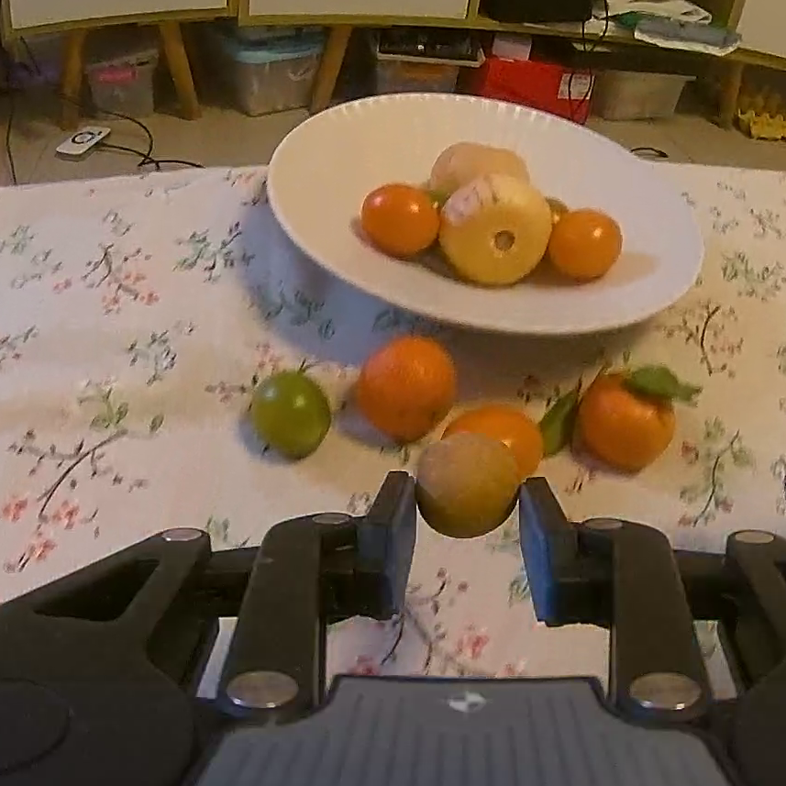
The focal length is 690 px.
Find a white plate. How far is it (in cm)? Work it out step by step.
Pixel: (322, 157)
Opposite edges: (268, 167), (701, 264)
Span in the image = √((701 - 268)² + (264 - 167)²) = 444 px
Actual span ≈ 20.7 cm
Distance from the camera = focal length × actual span / span in the image = 690 × 20.7 / 444 = 32.2 cm
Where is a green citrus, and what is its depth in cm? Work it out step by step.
Pixel: (292, 415)
Opposite edges: (269, 376), (313, 453)
Span in the image = √((313 - 269)² + (453 - 376)²) = 89 px
Actual span ≈ 3.1 cm
Distance from the camera = focal length × actual span / span in the image = 690 × 3.1 / 89 = 24.0 cm
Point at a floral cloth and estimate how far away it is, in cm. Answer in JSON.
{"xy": [27, 368], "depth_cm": 23.5}
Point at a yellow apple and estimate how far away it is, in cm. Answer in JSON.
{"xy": [495, 241], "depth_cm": 30.6}
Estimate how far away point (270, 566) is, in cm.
9.0
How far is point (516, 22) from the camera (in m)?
1.084
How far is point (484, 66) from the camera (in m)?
1.148
